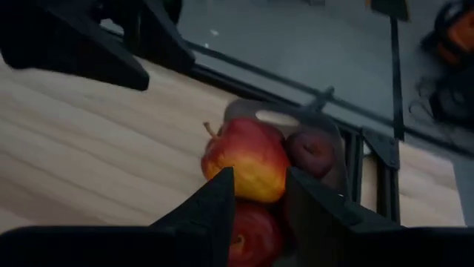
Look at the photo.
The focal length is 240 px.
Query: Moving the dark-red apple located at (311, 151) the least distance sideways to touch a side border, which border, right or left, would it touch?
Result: Right
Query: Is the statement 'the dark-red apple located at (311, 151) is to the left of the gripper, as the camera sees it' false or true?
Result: False
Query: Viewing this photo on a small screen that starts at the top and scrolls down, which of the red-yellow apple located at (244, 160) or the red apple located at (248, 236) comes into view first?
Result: The red-yellow apple
